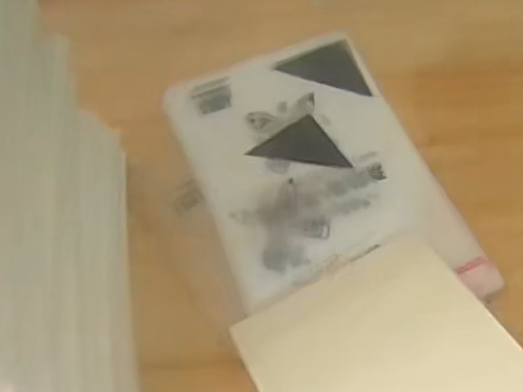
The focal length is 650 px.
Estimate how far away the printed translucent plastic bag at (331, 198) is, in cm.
61.0
